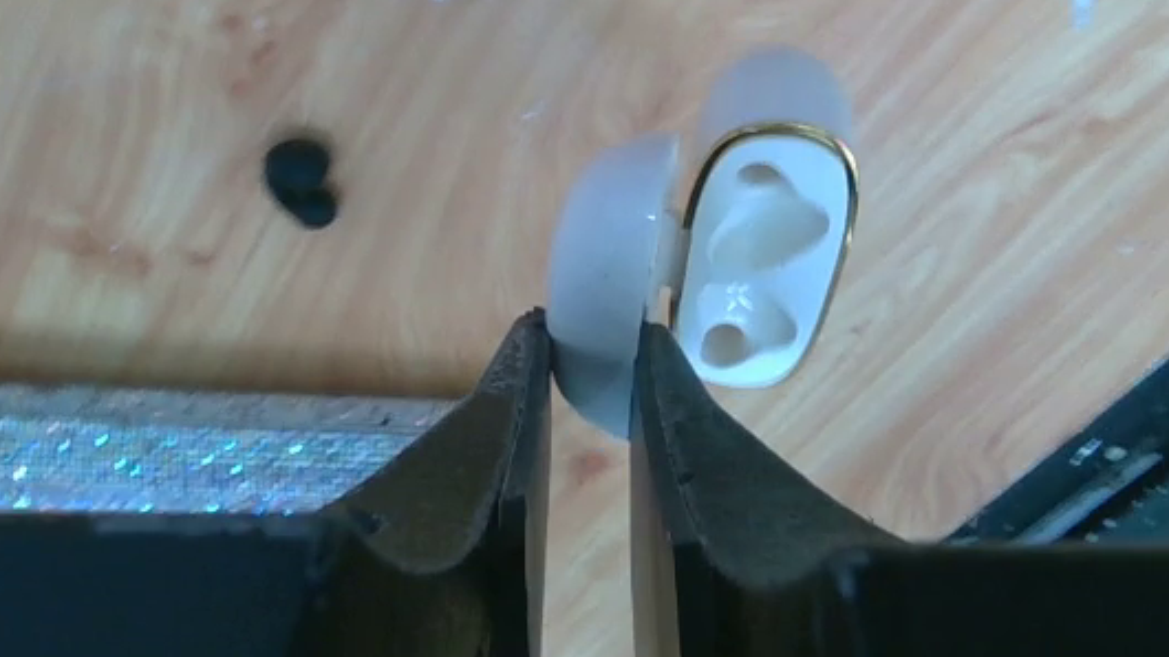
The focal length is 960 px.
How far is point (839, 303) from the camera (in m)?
0.286
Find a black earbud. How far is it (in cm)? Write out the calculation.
Pixel: (301, 181)
Endpoints: (292, 138), (307, 227)
Apparent size = sqrt((307 - 292)^2 + (227 - 138)^2) = 90 px
Actual size ≈ 2.6 cm
Distance = focal length * actual size / apparent size = 960 * 2.6 / 90 = 27.7 cm
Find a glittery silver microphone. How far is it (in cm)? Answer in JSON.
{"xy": [93, 446], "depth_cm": 28.4}
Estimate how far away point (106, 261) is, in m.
0.297
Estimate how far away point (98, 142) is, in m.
0.278
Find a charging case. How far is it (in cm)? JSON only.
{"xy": [768, 254], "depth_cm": 13.6}
